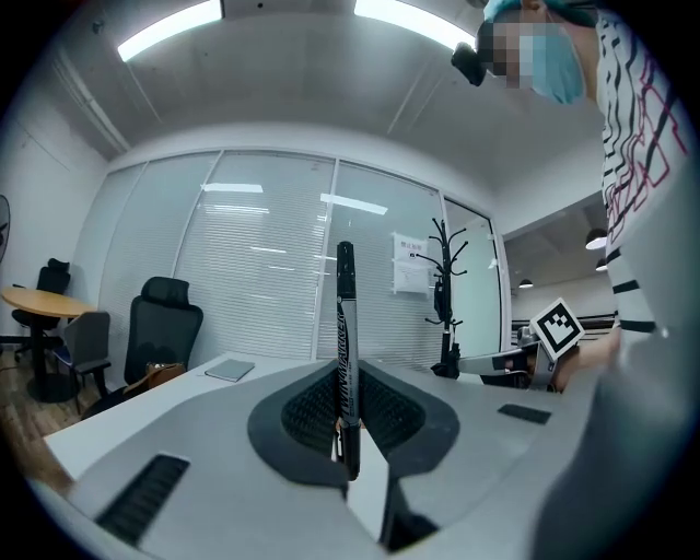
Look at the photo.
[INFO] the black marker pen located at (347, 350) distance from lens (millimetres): 89
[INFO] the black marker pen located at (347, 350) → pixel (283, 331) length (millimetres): 1048
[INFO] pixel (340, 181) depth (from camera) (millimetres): 1308
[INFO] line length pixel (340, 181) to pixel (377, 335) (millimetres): 1302
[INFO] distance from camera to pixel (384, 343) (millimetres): 1148
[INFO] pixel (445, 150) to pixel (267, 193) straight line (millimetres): 2430
